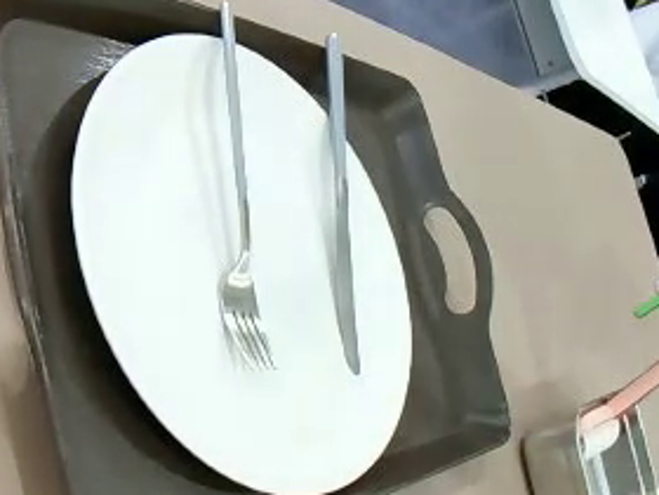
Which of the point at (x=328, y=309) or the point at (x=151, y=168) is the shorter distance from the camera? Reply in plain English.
It's the point at (x=151, y=168).
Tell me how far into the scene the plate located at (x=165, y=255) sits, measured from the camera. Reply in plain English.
Approximately 40.5cm.
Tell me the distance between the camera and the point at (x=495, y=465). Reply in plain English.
The point at (x=495, y=465) sits about 62.9cm away.
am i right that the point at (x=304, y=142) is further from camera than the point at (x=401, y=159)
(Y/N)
N
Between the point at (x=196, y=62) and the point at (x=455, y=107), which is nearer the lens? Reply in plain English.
Should be the point at (x=196, y=62).
